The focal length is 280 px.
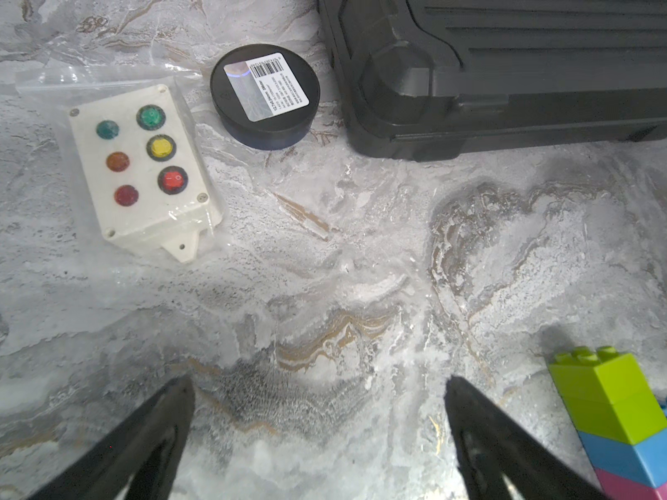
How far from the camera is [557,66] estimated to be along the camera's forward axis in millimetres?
188

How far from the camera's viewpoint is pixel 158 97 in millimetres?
164

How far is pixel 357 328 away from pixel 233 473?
100 mm

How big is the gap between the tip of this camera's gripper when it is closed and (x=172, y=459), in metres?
0.047

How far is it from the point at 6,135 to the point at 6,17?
0.114 m

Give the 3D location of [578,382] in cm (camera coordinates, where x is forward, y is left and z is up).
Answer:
(18.8, -15.3, -7.7)

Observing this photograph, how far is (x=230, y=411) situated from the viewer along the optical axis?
160 millimetres

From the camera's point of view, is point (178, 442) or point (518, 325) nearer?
point (178, 442)

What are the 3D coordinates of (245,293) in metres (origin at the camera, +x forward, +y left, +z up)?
(0.180, 0.058, -0.026)

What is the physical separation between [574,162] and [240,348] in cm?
33.0

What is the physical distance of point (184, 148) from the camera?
16.0 cm

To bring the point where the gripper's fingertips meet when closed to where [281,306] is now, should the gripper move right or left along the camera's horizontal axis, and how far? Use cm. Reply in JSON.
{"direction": "left", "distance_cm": 3.0}

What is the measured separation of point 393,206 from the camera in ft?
0.726

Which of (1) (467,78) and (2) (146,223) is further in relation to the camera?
(1) (467,78)

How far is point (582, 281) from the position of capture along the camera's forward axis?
0.234m

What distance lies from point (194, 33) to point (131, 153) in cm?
15.6

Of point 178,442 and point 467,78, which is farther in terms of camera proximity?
point 467,78

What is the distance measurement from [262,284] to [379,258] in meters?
0.085

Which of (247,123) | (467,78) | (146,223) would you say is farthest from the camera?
(247,123)

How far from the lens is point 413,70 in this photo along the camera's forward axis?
162 mm

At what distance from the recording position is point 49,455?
0.456 feet

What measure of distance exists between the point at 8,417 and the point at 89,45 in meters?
0.253

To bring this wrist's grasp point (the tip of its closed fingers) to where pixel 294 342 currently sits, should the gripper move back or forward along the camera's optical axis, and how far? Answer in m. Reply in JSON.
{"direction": "forward", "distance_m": 0.080}

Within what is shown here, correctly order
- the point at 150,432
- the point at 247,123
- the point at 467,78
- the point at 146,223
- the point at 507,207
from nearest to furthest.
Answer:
the point at 150,432, the point at 146,223, the point at 467,78, the point at 247,123, the point at 507,207

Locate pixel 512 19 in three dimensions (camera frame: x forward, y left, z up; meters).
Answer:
(0.194, -0.123, 0.150)

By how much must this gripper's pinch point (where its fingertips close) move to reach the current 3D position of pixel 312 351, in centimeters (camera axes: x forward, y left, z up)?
(8.1, 0.9, -1.3)

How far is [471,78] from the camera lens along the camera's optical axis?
17.1 cm
